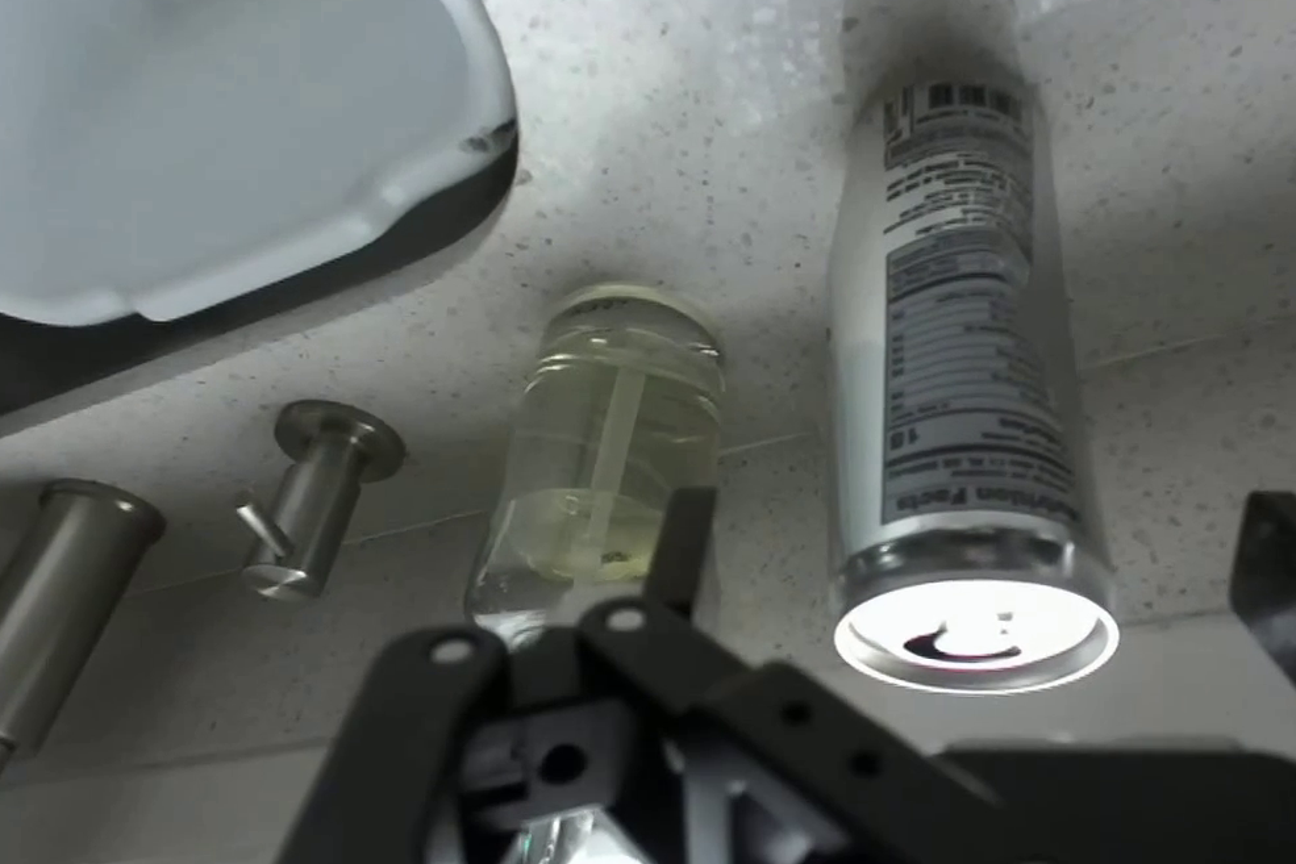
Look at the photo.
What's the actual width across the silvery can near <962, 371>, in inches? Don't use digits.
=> Two inches
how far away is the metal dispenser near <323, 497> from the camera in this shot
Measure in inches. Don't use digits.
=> Fifteen inches
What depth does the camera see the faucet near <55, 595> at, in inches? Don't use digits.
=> Seventeen inches
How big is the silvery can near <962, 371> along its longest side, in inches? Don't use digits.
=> Six inches
